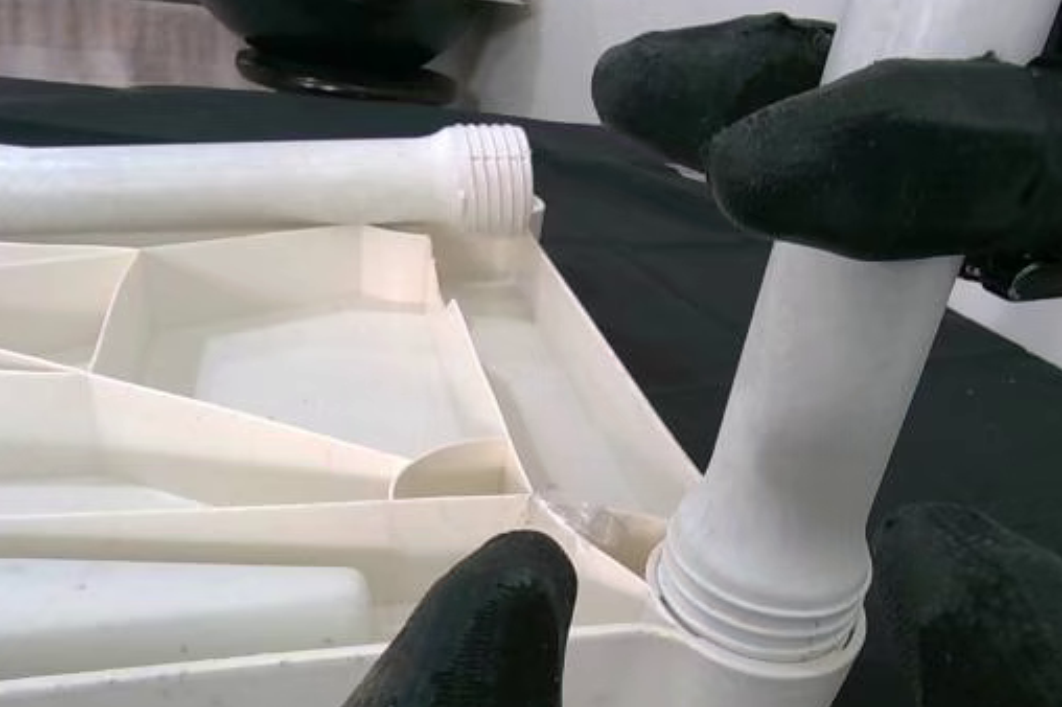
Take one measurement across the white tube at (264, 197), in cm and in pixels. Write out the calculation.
Actual size ≈ 3.6 cm
Edge pixels: (264, 144), (264, 227)
Size in the image = 227 - 144 = 83 px
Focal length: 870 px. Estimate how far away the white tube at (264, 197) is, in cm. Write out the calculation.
Distance = focal length × actual size / size in the image = 870 × 3.6 / 83 = 37.7 cm
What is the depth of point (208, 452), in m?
0.243
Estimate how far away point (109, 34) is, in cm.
100.1
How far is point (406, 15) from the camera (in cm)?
90.0
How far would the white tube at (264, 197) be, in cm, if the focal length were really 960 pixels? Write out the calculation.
Distance = focal length × actual size / size in the image = 960 × 3.6 / 83 = 41.6 cm
